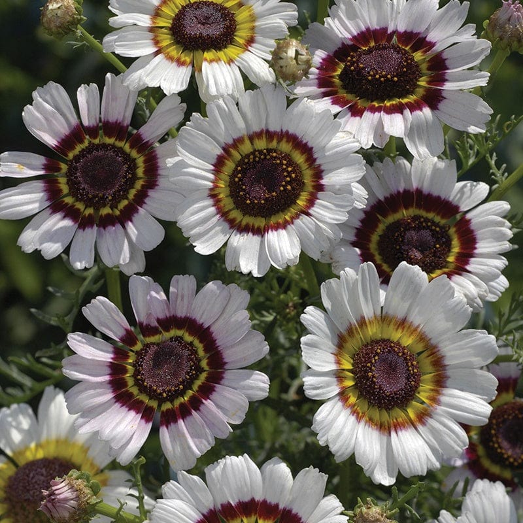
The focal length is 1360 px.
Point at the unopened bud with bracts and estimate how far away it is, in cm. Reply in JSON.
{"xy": [291, 60], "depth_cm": 38.2}
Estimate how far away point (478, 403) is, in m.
0.382
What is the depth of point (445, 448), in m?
0.381
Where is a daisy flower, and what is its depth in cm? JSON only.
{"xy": [395, 372], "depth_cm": 39.6}
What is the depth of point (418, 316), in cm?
39.1
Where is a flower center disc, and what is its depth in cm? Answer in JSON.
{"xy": [380, 72], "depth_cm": 40.9}
